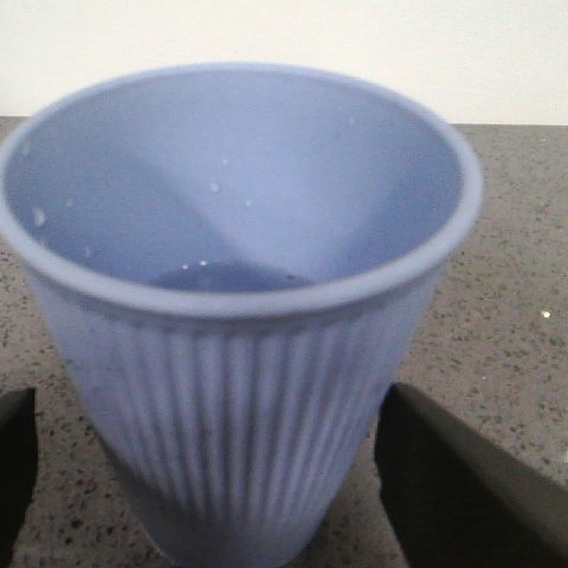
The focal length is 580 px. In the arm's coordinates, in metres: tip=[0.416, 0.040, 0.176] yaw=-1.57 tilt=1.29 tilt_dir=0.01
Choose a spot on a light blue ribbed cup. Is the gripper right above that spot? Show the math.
Light blue ribbed cup: pixel (230, 401)
Going straight down, the gripper lands: below the image
Error right in the image: about 0.003 m
Error up in the image: about -0.019 m, ignoring height (the point only appears above the landing spot because of the viewpoint)
Image right, in the arm's axes = (cos(yaw), sin(yaw)) = (cos(-1.57), sin(-1.57)) = (0.001, -1.000)
Image up, in the arm's axes = (-sin(yaw), cos(yaw)) = (1.000, 0.001)
Move = error right * image right + error up * image up = 0.003 * (0.001, -1.000) + (-0.019) * (1.000, 0.001) = (-0.019, -0.003) m
Goal = tip + move = (0.416, 0.040) + (-0.019, -0.003) = (0.397, 0.037) m
Length of the move = sqrt((-0.019)^2 + (-0.003)^2) = 0.019 m
Lined up (within 0.02 m)? 0.019 < 0.02, so yes
